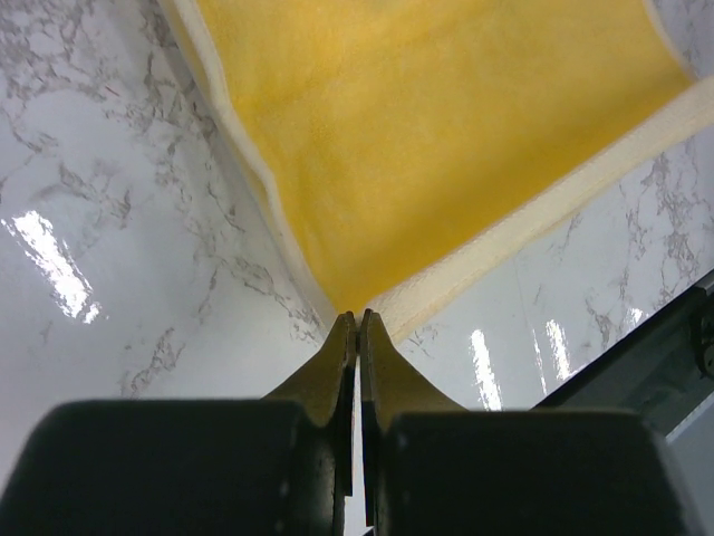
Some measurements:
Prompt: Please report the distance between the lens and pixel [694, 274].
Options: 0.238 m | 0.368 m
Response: 0.368 m

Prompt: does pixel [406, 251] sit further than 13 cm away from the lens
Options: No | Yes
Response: Yes

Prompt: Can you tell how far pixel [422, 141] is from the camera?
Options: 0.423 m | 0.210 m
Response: 0.210 m

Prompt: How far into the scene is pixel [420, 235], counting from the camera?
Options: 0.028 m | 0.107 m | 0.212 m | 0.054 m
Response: 0.212 m

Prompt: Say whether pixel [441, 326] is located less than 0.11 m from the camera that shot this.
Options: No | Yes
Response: No

